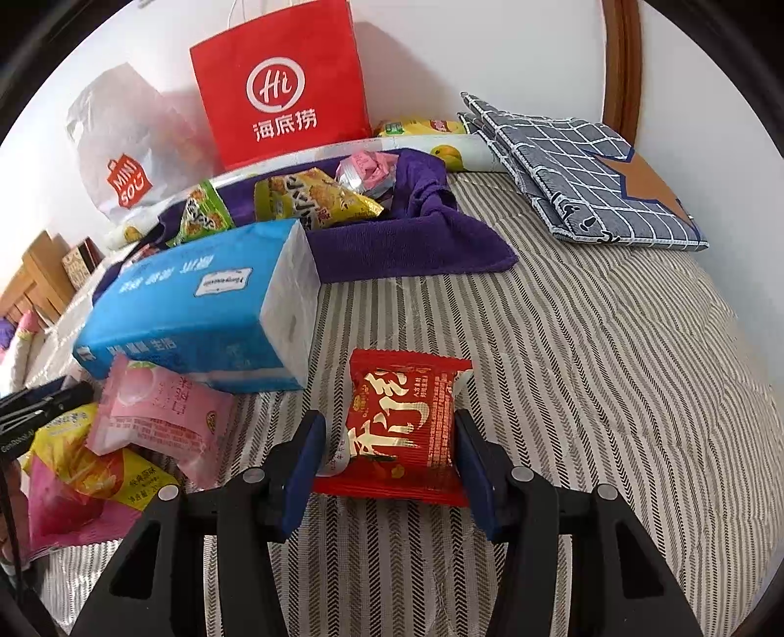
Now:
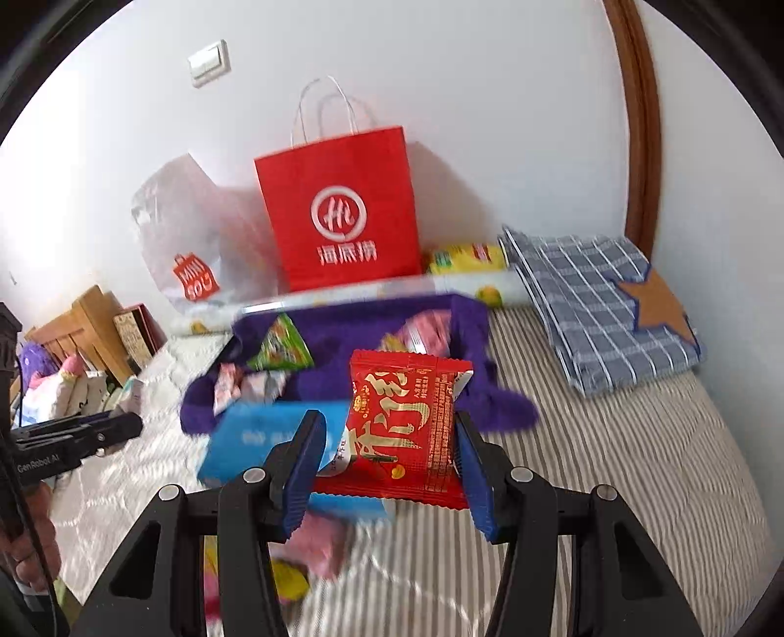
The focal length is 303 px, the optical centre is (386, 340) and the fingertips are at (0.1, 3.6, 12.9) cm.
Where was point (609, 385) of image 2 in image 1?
[604, 233]
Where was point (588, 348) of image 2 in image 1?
[573, 194]
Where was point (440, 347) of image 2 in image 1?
[380, 177]
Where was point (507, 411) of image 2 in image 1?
[476, 249]
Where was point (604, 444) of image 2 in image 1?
[609, 297]
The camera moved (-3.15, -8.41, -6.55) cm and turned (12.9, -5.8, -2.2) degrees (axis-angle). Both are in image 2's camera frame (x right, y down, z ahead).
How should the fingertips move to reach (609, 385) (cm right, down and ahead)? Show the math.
In image 1: (604, 233)
Lens distortion: too large to triangulate
Depth: about 25.0 cm
Right of the camera: about 23.2 cm
Down from the camera: about 4.7 cm
Offset = (right, down, depth) - fingertips = (23.2, 4.7, 25.0) - (0.1, 3.6, 12.9) = (23.1, 1.1, 12.1) cm
Between the fingers? no
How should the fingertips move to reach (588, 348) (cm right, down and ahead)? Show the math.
In image 1: (573, 194)
Lens distortion: too large to triangulate
Depth: about 27.9 cm
Right of the camera: about 22.2 cm
Down from the camera: about 0.8 cm
Offset = (right, down, depth) - fingertips = (22.2, 0.8, 27.9) - (0.1, 3.6, 12.9) = (22.1, -2.8, 15.0) cm
Between the fingers? no
